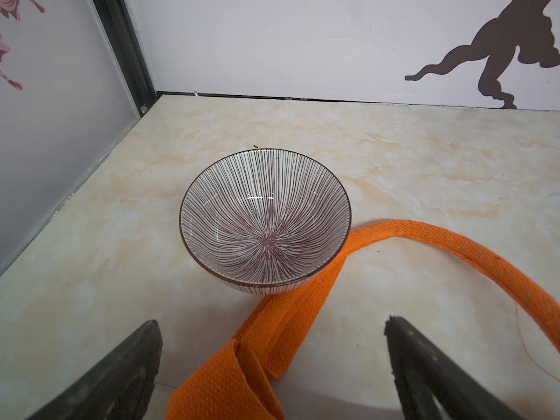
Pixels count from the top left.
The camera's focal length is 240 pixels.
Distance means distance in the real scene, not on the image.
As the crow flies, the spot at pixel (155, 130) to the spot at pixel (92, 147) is 0.100 m.
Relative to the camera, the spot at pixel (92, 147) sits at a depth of 0.322 m.
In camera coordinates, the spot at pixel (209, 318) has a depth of 0.165 m.
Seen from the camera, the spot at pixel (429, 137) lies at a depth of 0.323 m.
